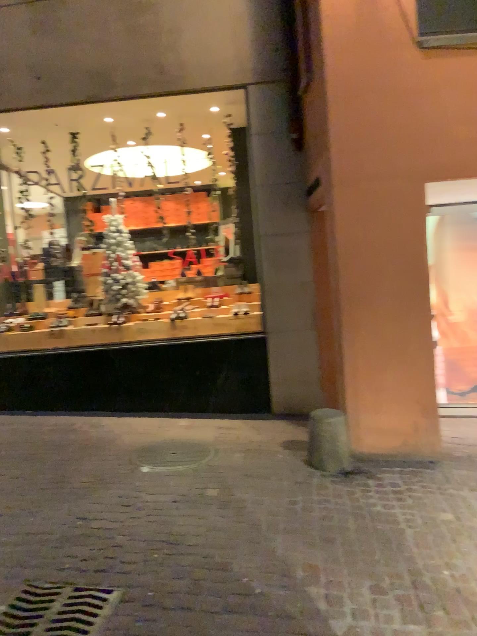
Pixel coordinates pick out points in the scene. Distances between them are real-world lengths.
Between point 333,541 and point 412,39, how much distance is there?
3.64m

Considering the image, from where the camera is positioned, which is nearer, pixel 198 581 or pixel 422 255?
pixel 198 581

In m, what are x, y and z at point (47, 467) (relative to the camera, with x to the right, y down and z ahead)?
(-1.43, 1.17, 3.95)

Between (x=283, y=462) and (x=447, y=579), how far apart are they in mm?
1699

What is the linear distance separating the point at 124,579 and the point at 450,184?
3529 mm

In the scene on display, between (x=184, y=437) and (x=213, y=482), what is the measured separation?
1.06 metres

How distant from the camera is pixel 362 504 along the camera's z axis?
11.1ft

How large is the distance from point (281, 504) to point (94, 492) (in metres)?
1.25

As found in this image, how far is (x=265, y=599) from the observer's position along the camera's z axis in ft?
7.86

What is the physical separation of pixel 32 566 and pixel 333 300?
2770 mm

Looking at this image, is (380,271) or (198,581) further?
(380,271)

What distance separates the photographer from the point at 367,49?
407cm

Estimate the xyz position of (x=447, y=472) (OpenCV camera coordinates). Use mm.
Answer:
(1556, 1194, 3908)

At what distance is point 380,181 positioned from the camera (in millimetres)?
4125

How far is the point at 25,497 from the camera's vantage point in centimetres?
344

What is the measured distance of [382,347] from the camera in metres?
4.18

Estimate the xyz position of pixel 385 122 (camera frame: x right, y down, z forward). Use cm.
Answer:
(115, -147, 410)

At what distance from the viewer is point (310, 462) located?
4.11 meters

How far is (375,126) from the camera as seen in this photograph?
4.10 meters

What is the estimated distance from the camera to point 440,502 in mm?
3402

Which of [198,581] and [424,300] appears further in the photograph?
[424,300]
